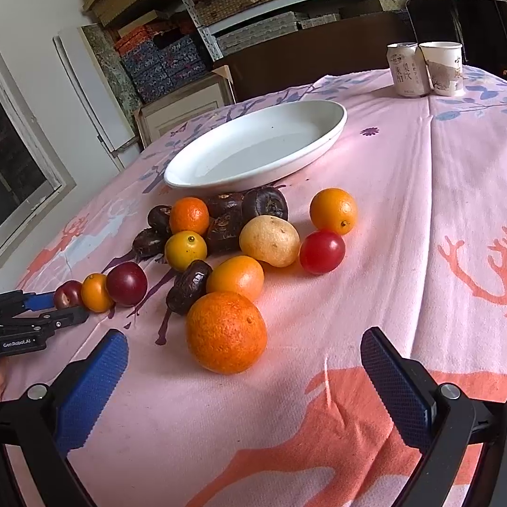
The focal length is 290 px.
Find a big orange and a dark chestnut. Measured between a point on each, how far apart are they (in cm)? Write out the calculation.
Big orange: at (226, 332), depth ≈ 13.7 cm
Dark chestnut: at (187, 290), depth ≈ 19.1 cm
Offset across the image ≈ 3.2 cm
Depth offset = 19.1 − 13.7 = 5.4 cm
Straight-line distance = √(offset across the image² + depth offset²) = √(3.2² + 5.4²) = 6.3 cm
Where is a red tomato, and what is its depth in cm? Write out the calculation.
Position in the image: (323, 250)
Edges: (315, 274), (329, 231)
Span in the image = √((329 − 315)² + (274 − 231)²) = 45 px
Physical span ≈ 2.9 cm
Depth = focal length × physical span / span in the image = 290 × 2.9 / 45 = 18.7 cm
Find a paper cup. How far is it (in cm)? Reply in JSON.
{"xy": [443, 57], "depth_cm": 27.5}
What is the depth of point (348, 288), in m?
0.170
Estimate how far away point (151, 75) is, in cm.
140.1
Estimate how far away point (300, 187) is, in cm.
28.3
